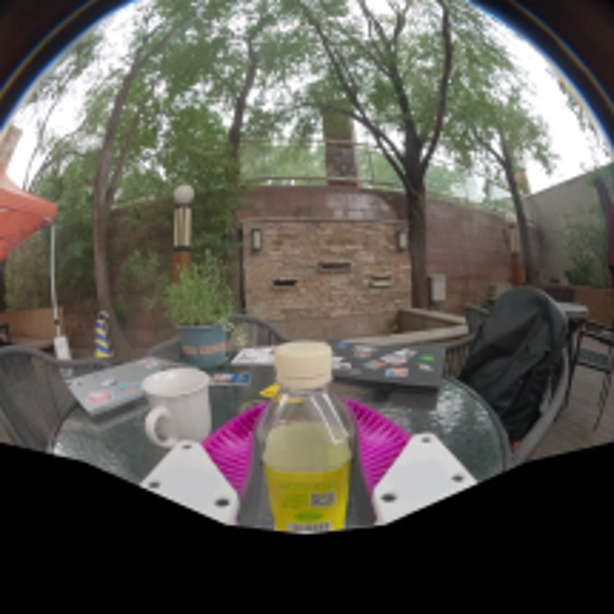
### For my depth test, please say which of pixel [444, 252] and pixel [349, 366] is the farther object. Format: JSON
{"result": "pixel [444, 252]"}

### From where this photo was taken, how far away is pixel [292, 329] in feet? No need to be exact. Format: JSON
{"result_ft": 11}

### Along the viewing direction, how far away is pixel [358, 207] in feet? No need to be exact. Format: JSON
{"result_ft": 11}

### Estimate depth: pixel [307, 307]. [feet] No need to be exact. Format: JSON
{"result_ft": 11}

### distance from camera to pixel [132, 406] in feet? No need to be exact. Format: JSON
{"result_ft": 1}

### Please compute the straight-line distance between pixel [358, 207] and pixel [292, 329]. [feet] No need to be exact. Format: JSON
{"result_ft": 7}

